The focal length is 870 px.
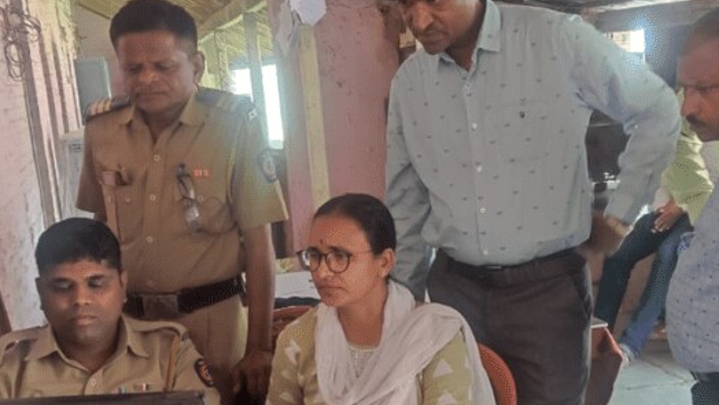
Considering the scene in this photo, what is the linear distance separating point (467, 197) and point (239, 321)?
800 millimetres

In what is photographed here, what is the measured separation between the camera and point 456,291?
2.35 m

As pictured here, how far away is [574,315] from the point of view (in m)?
2.21

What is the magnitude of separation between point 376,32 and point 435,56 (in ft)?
19.9

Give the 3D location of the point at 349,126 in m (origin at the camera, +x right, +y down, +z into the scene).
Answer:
(-0.09, -0.70, 8.24)

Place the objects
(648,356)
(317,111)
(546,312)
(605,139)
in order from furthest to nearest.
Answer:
(317,111) > (648,356) > (605,139) > (546,312)

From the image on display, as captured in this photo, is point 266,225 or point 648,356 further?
point 648,356

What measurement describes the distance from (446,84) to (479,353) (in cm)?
78

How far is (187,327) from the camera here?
8.23 ft

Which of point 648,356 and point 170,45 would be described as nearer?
point 170,45

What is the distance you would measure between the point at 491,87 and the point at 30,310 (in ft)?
13.5

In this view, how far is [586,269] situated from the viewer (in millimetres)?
2250

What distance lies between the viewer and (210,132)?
99.7 inches

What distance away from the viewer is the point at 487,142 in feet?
7.39

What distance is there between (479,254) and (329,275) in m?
0.56

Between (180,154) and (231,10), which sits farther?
(231,10)

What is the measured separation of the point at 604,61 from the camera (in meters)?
2.20

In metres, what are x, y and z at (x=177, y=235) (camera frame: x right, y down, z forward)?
(-0.52, 0.10, 2.51)

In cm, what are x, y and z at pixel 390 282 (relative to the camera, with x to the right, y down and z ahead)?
(7, 18, 193)

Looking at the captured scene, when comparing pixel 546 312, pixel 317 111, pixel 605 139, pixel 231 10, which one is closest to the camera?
pixel 546 312

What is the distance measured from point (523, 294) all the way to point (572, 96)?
1.72 feet

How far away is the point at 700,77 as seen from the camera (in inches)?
67.4

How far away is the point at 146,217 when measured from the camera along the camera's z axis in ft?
8.27
